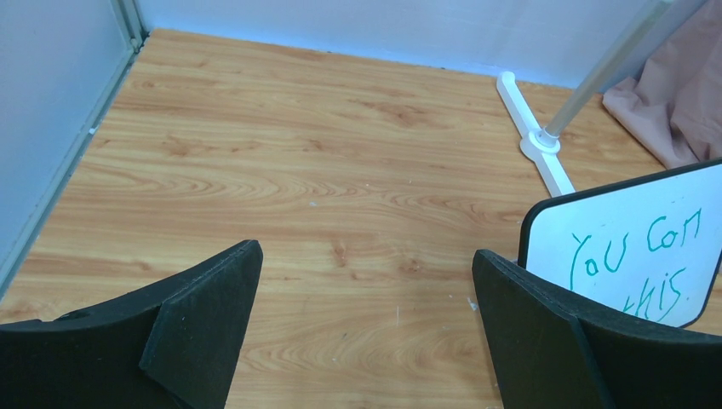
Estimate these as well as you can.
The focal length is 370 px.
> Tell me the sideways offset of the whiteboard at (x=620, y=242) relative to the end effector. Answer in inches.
About 8.9 in to the right.
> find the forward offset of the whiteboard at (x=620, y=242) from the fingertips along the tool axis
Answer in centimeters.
Still 10.9 cm.
